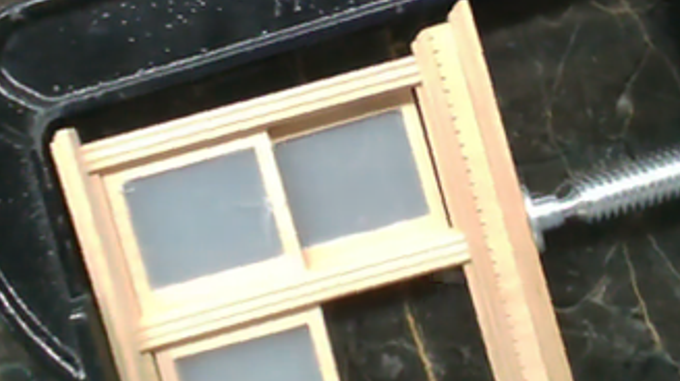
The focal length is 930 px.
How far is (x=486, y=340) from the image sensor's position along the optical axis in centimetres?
32.0

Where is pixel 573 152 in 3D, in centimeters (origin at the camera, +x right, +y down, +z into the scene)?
(8.2, -1.3, 32.6)

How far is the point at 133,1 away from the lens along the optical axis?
318 millimetres

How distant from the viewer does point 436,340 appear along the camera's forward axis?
333 mm

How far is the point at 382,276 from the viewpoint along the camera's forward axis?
31.8 cm

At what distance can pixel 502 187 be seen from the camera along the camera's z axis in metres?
0.304

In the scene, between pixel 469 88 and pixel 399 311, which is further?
pixel 399 311

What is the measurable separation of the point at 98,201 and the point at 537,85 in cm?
15.6

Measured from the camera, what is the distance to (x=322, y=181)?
32.6 cm

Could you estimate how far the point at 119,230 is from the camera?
0.322m

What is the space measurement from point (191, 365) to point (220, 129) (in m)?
0.082

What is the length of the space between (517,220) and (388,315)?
6.0 centimetres

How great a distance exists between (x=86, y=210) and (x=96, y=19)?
0.212 ft

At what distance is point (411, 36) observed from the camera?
1.059 feet

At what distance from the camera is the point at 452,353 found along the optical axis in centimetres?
33.3

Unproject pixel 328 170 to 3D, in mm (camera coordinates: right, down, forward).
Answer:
(-4, -7, 326)

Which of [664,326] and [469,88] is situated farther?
[664,326]

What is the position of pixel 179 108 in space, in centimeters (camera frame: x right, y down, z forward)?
(-5.5, -2.8, 32.4)

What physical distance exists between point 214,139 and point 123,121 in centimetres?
3.3

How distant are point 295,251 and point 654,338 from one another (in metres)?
0.130
